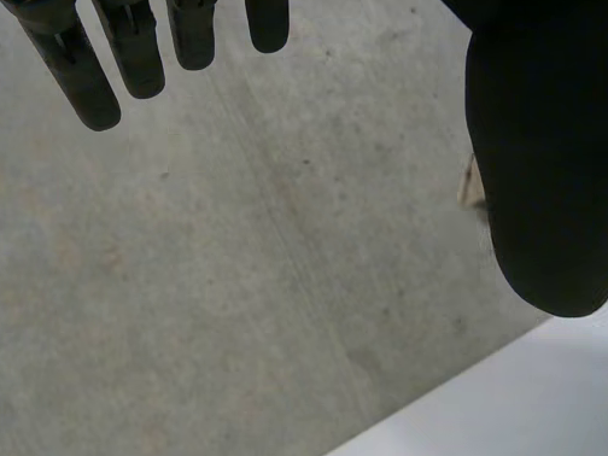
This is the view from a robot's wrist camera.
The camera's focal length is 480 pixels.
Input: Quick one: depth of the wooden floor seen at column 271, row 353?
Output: wooden floor not visible
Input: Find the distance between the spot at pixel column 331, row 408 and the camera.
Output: about 74cm
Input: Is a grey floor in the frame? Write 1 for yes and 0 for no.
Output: 1
